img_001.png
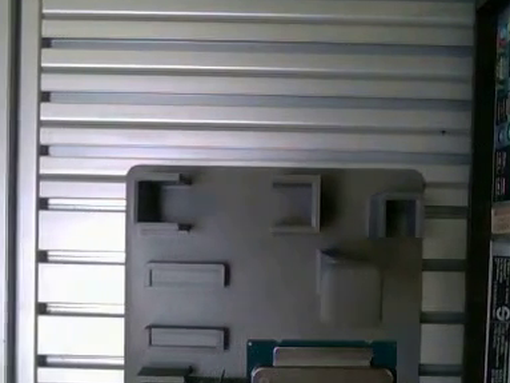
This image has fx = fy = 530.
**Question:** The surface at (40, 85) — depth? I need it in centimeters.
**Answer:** 41.0

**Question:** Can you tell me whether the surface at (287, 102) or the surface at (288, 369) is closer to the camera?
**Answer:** surface at (288, 369)

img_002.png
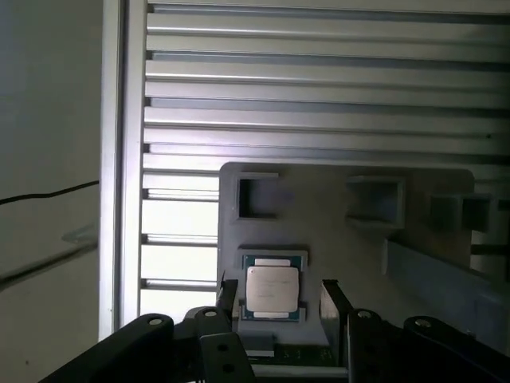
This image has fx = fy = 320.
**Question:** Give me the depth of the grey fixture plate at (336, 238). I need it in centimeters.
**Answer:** 26.7

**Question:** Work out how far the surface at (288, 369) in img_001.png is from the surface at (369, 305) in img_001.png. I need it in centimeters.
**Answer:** 10.1

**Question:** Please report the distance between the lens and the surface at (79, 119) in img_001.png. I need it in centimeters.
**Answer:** 40.6

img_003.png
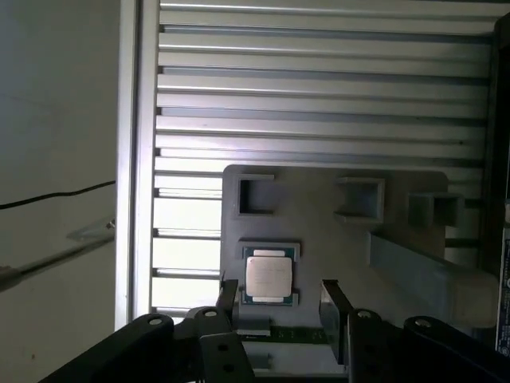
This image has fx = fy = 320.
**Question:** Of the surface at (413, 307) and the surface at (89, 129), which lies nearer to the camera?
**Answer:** surface at (413, 307)

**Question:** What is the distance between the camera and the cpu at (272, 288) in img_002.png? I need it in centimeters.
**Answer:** 25.5

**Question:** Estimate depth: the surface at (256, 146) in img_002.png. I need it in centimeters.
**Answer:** 27.2

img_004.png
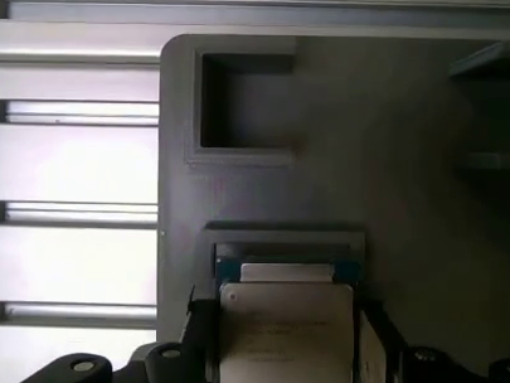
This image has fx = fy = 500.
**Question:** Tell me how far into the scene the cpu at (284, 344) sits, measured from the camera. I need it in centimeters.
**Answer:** 15.8

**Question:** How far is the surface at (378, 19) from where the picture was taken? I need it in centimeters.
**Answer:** 18.9

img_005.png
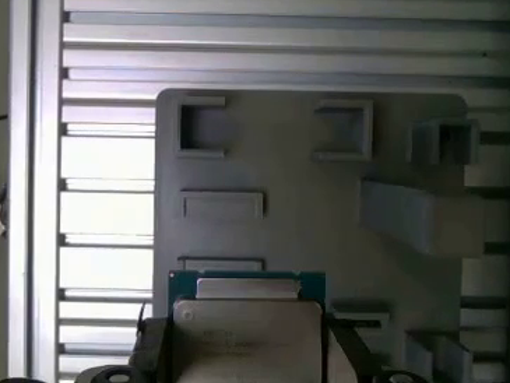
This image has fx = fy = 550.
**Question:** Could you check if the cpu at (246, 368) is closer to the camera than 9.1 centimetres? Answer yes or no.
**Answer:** No

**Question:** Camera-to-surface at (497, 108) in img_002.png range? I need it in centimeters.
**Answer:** 26.9

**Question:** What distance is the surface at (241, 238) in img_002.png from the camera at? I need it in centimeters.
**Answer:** 26.7

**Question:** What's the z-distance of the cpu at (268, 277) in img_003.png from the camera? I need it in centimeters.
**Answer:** 29.0

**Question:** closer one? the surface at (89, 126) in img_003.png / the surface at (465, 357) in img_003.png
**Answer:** surface at (465, 357) in img_003.png

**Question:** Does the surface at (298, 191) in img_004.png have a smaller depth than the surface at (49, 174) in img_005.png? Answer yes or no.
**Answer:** Yes

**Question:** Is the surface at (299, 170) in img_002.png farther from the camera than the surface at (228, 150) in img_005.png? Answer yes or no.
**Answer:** No

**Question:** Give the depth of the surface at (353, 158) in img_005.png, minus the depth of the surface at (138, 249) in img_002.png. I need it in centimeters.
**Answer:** 7.8

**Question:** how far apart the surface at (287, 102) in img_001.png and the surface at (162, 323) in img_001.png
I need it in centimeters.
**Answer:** 18.7

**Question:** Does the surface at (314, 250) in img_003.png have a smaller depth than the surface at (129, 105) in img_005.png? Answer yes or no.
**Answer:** Yes

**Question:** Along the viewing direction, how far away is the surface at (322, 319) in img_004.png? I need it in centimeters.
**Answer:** 15.7

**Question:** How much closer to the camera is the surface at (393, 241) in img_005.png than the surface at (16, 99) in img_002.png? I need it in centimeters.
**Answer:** 69.9

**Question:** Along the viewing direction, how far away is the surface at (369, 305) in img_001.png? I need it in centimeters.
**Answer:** 24.3

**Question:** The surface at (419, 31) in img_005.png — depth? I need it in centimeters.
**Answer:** 39.7

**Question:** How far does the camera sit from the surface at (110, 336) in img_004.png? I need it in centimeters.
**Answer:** 19.8

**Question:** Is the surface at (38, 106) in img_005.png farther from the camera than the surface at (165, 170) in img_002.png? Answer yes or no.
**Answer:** Yes

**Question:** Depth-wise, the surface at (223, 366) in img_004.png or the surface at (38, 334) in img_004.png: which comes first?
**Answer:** surface at (223, 366) in img_004.png

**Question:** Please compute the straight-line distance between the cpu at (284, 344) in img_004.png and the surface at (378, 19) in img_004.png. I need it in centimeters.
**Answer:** 12.4

